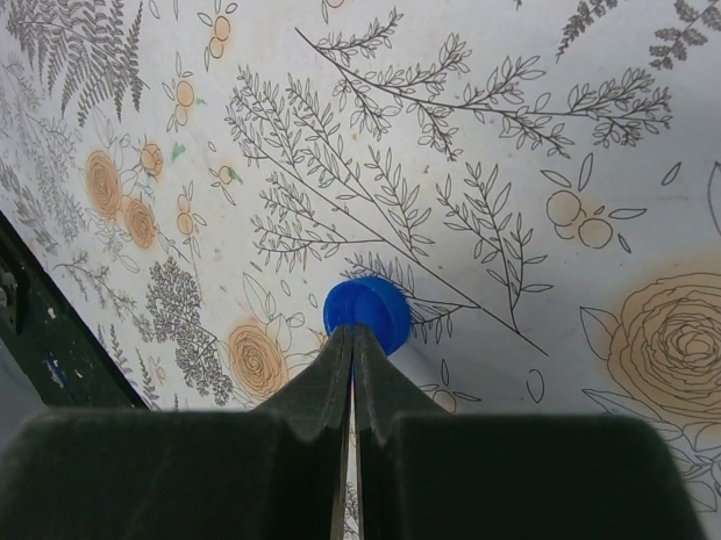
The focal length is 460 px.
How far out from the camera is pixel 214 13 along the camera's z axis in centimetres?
18.5

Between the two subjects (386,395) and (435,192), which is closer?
(386,395)

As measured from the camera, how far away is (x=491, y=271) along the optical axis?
0.140 metres

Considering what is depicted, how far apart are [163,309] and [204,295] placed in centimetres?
4.2

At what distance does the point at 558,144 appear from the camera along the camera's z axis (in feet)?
0.400

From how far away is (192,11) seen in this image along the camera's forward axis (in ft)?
0.630

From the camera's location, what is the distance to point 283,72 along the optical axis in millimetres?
171

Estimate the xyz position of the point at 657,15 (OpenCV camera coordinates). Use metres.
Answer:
(0.068, -0.058, 0.105)

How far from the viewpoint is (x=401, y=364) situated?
0.167 m

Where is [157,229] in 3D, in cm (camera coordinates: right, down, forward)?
(-10.8, -2.2, 24.2)

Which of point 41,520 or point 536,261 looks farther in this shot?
point 536,261

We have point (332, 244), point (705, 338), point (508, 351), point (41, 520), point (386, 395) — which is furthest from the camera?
point (332, 244)

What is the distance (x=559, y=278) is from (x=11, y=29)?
0.363 metres

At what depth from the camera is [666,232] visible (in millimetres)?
112

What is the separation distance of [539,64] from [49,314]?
1.303 ft

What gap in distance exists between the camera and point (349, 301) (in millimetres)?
162

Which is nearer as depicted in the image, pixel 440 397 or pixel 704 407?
pixel 704 407

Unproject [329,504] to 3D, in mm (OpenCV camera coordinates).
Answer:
(-4, 31, 60)

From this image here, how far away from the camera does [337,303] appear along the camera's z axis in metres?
0.165

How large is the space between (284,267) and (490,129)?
100 millimetres

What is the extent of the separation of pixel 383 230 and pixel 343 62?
0.192 feet

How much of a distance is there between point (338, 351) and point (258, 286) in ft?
0.322

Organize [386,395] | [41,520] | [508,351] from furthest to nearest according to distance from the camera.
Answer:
[508,351], [386,395], [41,520]
